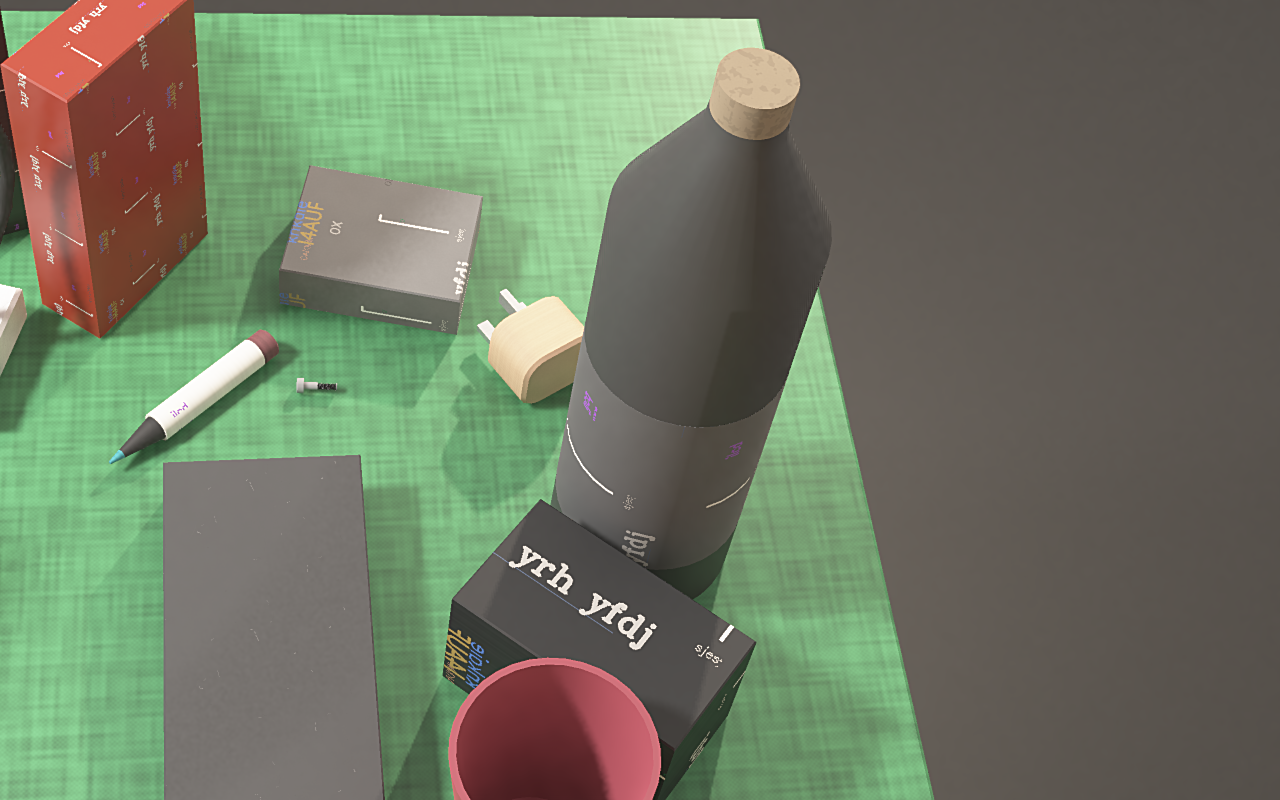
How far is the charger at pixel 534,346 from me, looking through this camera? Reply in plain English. About 0.959 m from the camera.
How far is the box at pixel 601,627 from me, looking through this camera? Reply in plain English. About 0.835 m from the camera.
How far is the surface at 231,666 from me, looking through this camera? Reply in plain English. About 0.847 m from the camera.
